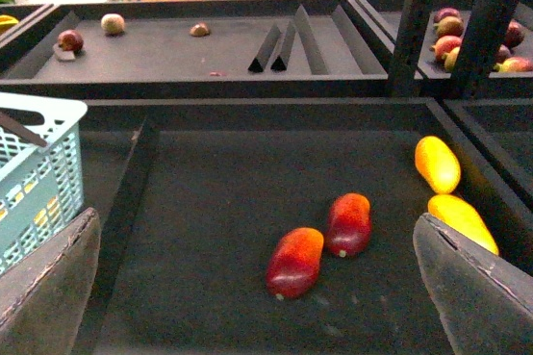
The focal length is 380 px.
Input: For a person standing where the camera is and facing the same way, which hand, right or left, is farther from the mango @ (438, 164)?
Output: left
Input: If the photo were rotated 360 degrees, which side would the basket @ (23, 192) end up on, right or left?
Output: left
